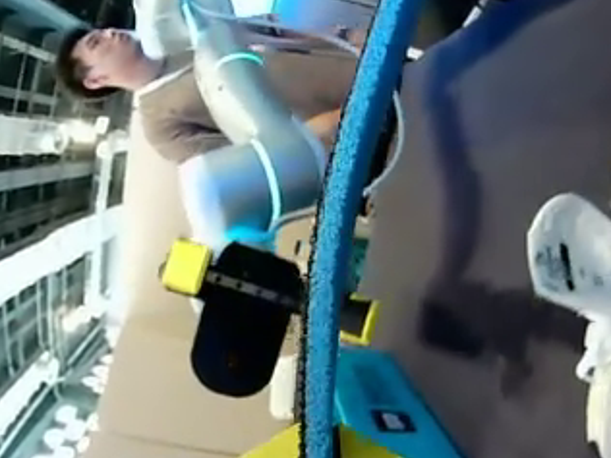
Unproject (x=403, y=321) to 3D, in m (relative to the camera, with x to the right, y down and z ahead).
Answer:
(0.178, 0.168, 0.718)

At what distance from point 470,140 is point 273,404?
2.226m

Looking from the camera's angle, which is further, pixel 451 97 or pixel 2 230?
pixel 2 230

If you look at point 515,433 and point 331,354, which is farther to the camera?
point 515,433

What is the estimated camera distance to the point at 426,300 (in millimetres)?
643

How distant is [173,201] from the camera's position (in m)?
2.396

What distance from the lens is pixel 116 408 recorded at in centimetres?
221.1

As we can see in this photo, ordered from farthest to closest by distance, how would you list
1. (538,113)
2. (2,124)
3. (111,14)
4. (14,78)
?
(111,14), (14,78), (2,124), (538,113)

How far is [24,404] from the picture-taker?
510.1 cm

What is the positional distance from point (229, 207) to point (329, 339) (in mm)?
369

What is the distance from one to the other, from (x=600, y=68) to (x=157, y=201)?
2.402 metres

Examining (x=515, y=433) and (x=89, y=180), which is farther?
(x=89, y=180)

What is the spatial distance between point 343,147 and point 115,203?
743.3cm

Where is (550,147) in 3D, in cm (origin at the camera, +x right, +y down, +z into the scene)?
(27.0, -9.7, 39.3)

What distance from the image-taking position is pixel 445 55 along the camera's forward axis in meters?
0.748

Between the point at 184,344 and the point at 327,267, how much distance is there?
2847 millimetres

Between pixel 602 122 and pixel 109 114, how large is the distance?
7359 millimetres

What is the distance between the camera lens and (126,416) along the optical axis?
2186mm

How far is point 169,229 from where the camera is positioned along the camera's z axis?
2.461 metres

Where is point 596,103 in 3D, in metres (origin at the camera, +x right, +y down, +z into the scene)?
(0.288, -0.135, 0.321)

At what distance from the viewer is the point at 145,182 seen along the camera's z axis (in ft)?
7.701

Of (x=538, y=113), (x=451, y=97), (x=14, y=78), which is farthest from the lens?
(x=14, y=78)

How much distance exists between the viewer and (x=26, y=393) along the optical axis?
16.855 ft
